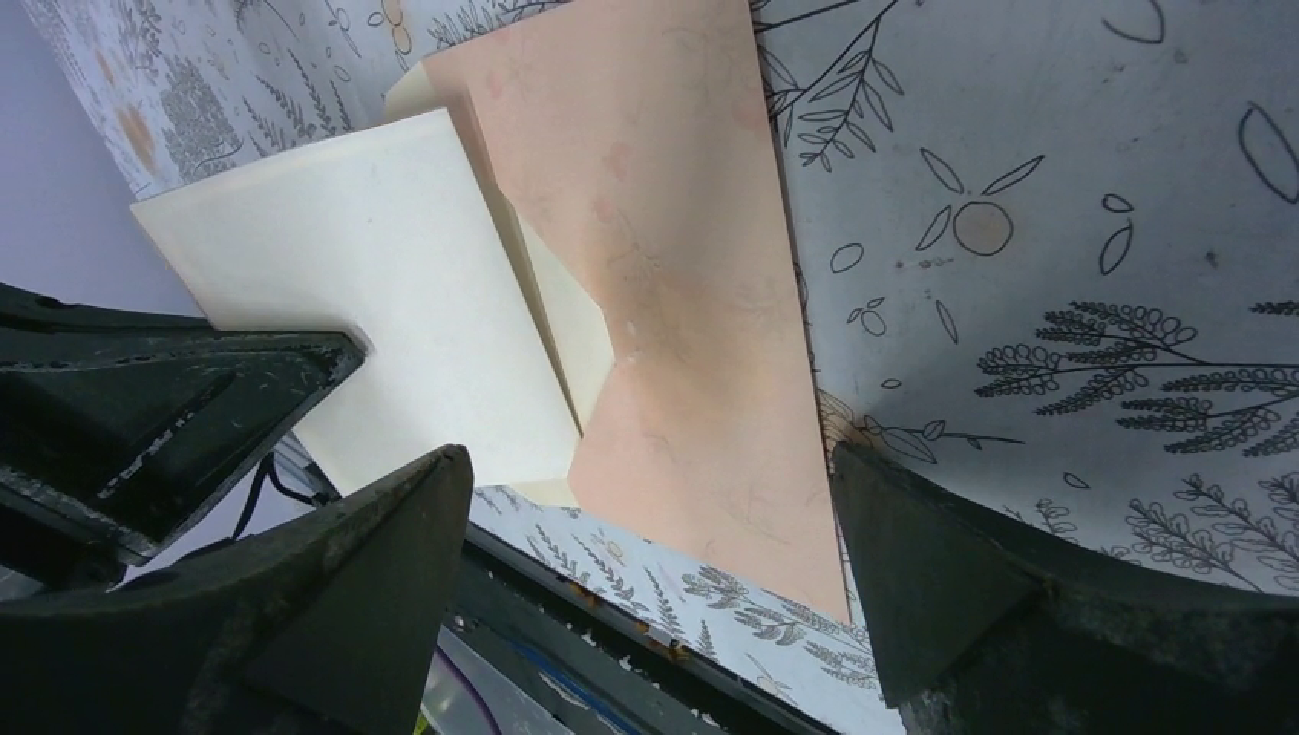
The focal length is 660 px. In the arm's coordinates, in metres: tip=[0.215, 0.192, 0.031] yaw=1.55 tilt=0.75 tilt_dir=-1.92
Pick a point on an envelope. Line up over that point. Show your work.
Envelope: pixel (602, 98)
Spot straight below the gripper: (728, 395)
Error right in the image ≈ -0.038 m
Error up in the image ≈ 0.065 m
Image right, in the arm's axes = (cos(yaw), sin(yaw)) = (cos(1.55), sin(1.55)) = (0.021, 1.000)
Image up, in the arm's axes = (-sin(yaw), cos(yaw)) = (-1.000, 0.021)
Move = error right × image right + error up × image up = -0.038 × (0.021, 1.000) + 0.065 × (-1.000, 0.021) = (-0.066, -0.037) m
New position = tip + move = (0.215, 0.192) + (-0.066, -0.037) = (0.149, 0.155) m
Distance to move = √((-0.066)² + (-0.037)²) = 0.076 m
Already lined up (within 0.02 m)? 0.076 ≥ 0.02, so no
